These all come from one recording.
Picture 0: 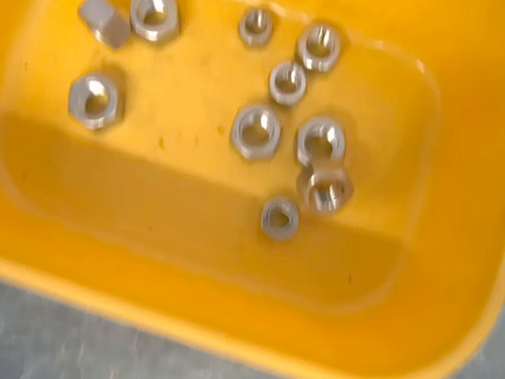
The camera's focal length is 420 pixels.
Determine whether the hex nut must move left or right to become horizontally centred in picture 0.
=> right
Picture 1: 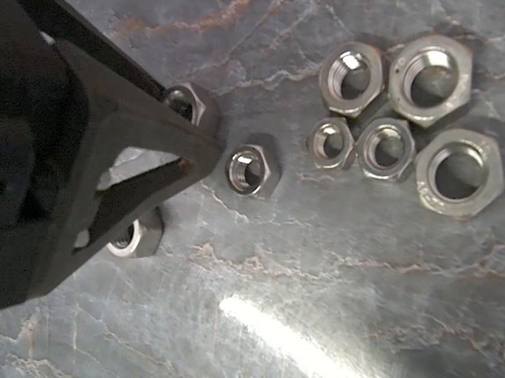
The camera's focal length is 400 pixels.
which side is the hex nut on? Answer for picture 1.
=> right
